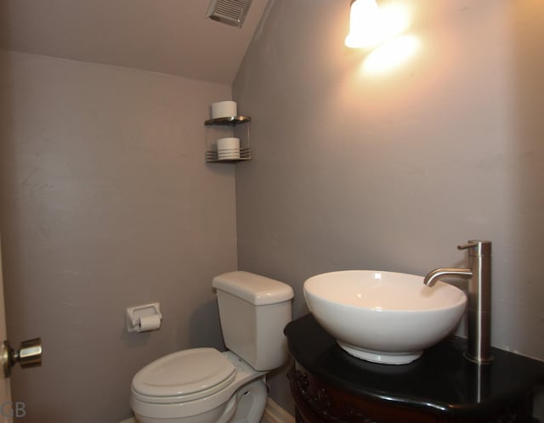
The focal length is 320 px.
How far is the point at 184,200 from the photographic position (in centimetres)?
191

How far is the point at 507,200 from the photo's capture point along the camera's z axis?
34.9 inches

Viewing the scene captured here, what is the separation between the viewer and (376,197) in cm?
122

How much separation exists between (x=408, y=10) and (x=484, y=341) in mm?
1042

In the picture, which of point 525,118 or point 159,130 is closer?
point 525,118

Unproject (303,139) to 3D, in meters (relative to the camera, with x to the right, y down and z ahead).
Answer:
(0.15, -0.34, 1.52)

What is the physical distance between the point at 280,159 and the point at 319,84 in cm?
42

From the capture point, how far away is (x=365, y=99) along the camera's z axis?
4.07 feet

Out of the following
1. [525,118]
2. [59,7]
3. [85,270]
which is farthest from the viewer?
[85,270]

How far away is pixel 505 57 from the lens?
0.88 meters

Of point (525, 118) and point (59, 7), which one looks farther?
point (59, 7)

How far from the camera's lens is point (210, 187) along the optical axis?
6.56ft

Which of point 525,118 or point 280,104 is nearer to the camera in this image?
point 525,118

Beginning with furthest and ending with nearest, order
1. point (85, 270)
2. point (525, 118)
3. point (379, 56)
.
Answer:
point (85, 270)
point (379, 56)
point (525, 118)

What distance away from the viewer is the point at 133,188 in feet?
5.77

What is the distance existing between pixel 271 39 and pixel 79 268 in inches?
60.5

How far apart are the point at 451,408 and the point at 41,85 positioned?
1.97 metres

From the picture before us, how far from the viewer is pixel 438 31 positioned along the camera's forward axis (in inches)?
39.6

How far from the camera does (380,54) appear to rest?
117 centimetres

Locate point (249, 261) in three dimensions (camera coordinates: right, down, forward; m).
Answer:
(-0.14, 0.30, 1.97)

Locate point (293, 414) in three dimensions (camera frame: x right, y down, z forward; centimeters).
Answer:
(11, 103, 163)

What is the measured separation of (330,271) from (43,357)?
4.72 feet

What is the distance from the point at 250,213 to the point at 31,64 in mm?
1290
